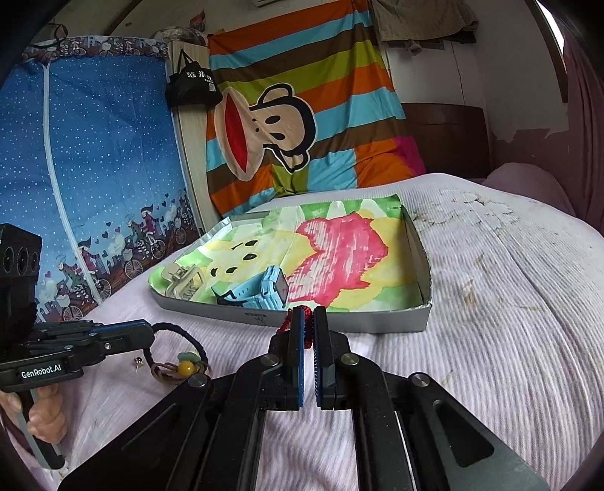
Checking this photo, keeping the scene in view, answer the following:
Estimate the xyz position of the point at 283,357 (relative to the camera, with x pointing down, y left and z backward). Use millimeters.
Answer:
(39, 8, -82)

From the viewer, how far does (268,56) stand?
1196 millimetres

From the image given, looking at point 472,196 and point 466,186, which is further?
point 466,186

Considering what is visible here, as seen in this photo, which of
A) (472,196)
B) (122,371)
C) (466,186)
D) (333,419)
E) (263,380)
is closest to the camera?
(263,380)

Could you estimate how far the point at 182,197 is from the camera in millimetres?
1145

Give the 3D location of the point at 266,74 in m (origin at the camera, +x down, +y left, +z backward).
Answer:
(-1.275, 0.265, -1.266)

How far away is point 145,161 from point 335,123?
1106 millimetres

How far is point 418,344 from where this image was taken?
0.169m

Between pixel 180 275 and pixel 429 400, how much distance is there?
0.995 feet

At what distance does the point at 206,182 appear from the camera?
1381mm

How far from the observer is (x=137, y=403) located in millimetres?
146

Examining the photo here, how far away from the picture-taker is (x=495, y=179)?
0.756 m

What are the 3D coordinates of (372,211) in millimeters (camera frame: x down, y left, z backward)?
(-72, -116, -374)

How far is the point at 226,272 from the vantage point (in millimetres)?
339

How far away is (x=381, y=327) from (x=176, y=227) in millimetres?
1185

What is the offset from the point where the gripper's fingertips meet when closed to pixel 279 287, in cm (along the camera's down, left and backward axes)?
(-0.2, 2.6, -11.3)

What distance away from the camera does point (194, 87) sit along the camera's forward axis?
3.077 ft

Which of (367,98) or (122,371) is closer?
(122,371)

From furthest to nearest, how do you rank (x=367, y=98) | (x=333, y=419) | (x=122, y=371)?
(x=367, y=98), (x=122, y=371), (x=333, y=419)

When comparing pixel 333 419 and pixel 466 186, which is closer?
pixel 333 419

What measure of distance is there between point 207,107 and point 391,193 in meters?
1.478

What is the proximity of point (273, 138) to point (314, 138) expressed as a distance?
10.14 inches

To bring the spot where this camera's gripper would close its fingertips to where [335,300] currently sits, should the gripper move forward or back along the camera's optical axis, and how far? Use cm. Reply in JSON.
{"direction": "forward", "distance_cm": 12.2}

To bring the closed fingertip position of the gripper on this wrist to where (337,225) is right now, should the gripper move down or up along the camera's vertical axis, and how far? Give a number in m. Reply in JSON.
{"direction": "up", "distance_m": 0.085}

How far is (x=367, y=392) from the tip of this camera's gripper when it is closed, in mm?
71

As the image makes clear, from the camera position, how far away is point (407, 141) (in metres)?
1.213

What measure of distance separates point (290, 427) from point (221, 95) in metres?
1.618
